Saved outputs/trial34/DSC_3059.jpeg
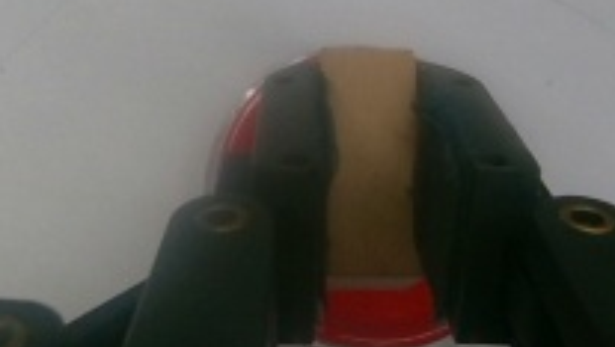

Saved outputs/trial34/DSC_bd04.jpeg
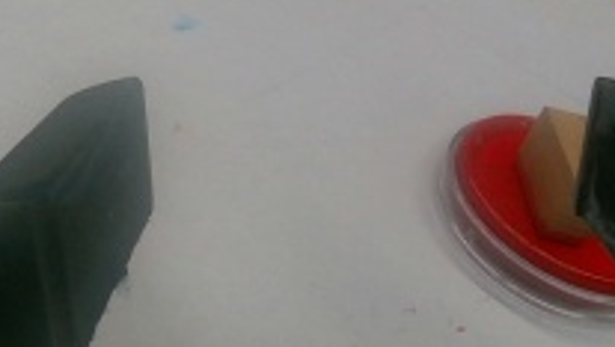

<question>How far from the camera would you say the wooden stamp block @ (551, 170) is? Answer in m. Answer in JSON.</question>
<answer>{"value_m": 0.191}</answer>
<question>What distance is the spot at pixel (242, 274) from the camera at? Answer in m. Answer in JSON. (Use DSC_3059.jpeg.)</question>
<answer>{"value_m": 0.066}</answer>
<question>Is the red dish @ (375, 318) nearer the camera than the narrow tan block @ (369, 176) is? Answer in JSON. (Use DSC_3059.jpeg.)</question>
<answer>{"value": false}</answer>
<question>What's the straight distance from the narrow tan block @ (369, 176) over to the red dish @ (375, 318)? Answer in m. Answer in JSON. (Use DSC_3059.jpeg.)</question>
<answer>{"value_m": 0.061}</answer>
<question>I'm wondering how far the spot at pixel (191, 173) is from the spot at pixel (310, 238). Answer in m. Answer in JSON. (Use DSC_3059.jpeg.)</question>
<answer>{"value_m": 0.097}</answer>
